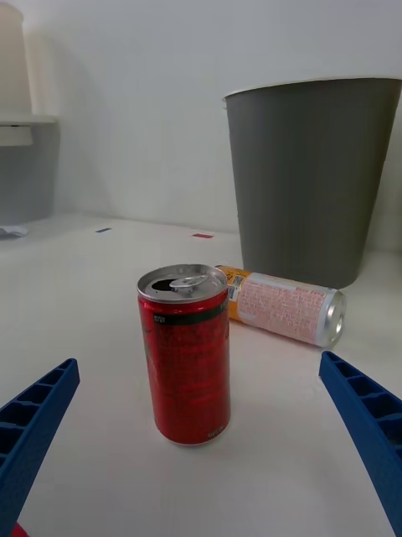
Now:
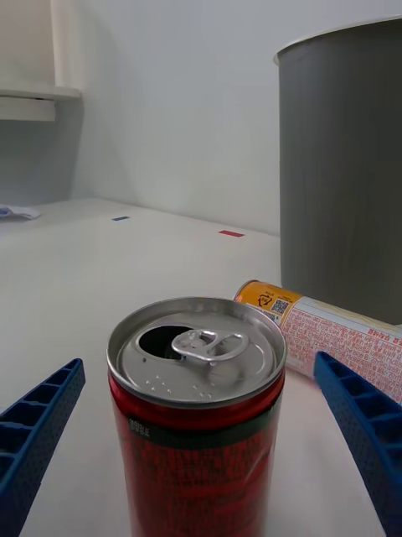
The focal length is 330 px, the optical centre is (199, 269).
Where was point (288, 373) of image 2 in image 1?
[248, 328]
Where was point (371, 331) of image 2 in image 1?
[297, 288]
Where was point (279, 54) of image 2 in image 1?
[226, 98]
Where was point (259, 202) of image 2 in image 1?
[223, 207]
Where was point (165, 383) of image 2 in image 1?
[169, 297]
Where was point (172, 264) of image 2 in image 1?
[155, 263]
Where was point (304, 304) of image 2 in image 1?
[253, 276]
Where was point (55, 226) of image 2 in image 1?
[45, 241]
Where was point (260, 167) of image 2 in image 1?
[222, 177]
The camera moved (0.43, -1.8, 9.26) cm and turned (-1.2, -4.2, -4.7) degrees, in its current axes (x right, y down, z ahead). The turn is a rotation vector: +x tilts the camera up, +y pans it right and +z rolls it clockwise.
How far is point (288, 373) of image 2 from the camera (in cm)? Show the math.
In image 1: (248, 328)
Lens distortion: small
Without the rotation = (248, 328) rotated by (1.2, 4.2, 4.7) degrees = (268, 326)
Disparity in y = 326 - 373 = -47 px
Pixels from centre = 326 - 269 = 57 px
Depth = (focal length · move down - pixels from centre · move ahead) / disparity = (330 · (-1.8) - 57 · 9.26) / (-47) = (-594 - 527.82) / (-47) = -1121.82 / (-47) = 23.9 cm
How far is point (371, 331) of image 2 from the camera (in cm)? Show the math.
In image 1: (297, 288)
Lens distortion: small
Without the rotation = (297, 288) rotated by (1.2, 4.2, 4.7) degrees = (322, 291)
Disparity in x = 322 - 371 = -49 px
Pixels from centre = 322 - 199 = 123 px
Depth = (focal length · move right - pixels from centre · move ahead) / disparity = (330 · 0.43 - 123 · 9.26) / (-49) = (141.9 - 1138.98) / (-49) = -997.08 / (-49) = 20.3 cm
